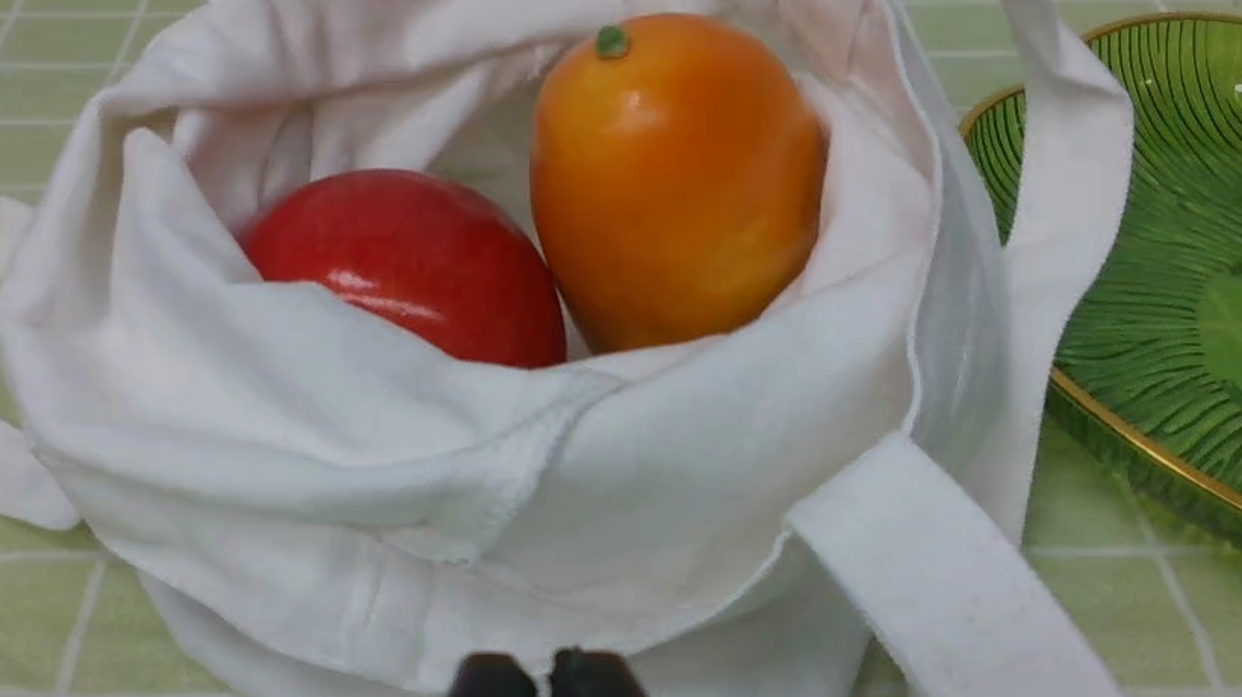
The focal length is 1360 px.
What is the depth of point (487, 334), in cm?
27.2
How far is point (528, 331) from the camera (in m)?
0.280
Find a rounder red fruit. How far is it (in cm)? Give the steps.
Location: (395, 236)
Edge pixels: (283, 199), (562, 313)
Apparent size = √((562 − 283)² + (313 − 199)²) = 301 px
True size ≈ 6.4 cm
Depth = focal length × true size / apparent size = 1360 × 6.4 / 301 = 28.9 cm
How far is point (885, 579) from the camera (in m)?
0.204
